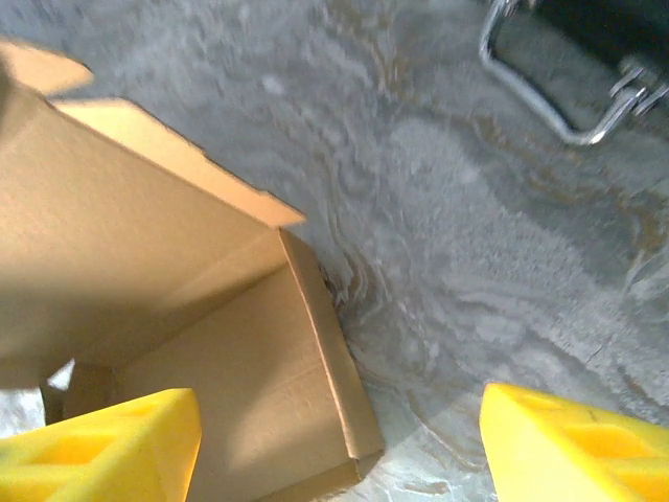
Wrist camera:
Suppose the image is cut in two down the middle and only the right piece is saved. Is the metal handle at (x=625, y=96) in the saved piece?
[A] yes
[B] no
A
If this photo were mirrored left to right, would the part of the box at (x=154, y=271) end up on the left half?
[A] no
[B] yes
A
